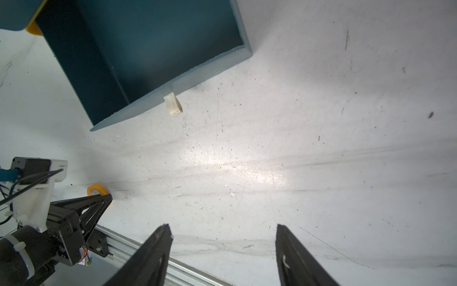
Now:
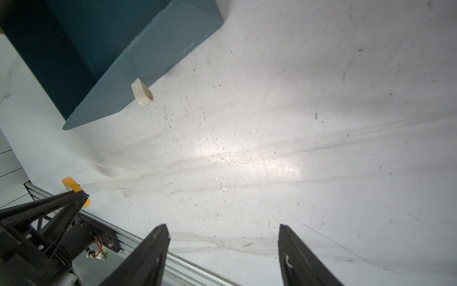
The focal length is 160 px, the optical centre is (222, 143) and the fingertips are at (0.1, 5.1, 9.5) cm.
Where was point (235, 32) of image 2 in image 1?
[260, 64]
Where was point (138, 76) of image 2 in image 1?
[172, 90]
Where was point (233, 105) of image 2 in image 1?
[250, 122]
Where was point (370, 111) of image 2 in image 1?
[359, 138]
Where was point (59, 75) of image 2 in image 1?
[88, 79]
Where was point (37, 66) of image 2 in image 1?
[70, 70]
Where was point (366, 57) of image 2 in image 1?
[359, 98]
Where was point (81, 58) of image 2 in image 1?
[106, 64]
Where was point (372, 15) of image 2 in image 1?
[366, 70]
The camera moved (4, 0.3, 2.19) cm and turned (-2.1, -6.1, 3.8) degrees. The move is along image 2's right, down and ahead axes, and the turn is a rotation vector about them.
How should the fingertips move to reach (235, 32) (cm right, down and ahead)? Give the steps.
Same point in image 1: (260, 64)
Lens distortion: small
With the camera's turn undone = (260, 64) rotated by (2.1, 6.1, -3.8) degrees = (274, 51)
Disparity in x = 274 - 235 = 39 px
Pixels from centre = 274 - 222 = 52 px
Depth = (focal length × move right - pixels from centre × move ahead) / disparity = (160 × 4 - 52 × 2.19) / 39 = (640 - 113.88) / 39 = 526.12 / 39 = 13.5 cm
Right of the camera ≈ 1.1 cm
Down from the camera ≈ -8.7 cm
From the fingertips = (right, down, depth) - fingertips = (1.1, -8.7, 13.5) - (0.1, 5.1, 9.5) = (1.0, -13.8, 4.0) cm
Would the fingertips close on that exact spot? no
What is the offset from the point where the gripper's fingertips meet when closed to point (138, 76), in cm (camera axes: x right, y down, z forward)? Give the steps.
Same point in image 1: (172, 90)
Lens distortion: small
With the camera's turn undone = (172, 90) rotated by (2.1, 6.1, -3.8) degrees = (186, 88)
Disparity in x = 186 - 138 = 48 px
Pixels from centre = 186 - 222 = -36 px
Depth = (focal length × move right - pixels from centre × move ahead) / disparity = (160 × 4 - (-36) × 2.19) / 48 = (640 - (-78.84)) / 48 = 718.84 / 48 = 15.0 cm
Right of the camera ≈ -7.8 cm
Down from the camera ≈ -5.8 cm
From the fingertips = (right, down, depth) - fingertips = (-7.8, -5.8, 15.0) - (0.1, 5.1, 9.5) = (-7.9, -10.9, 5.5) cm
Would the fingertips close on that exact spot? no
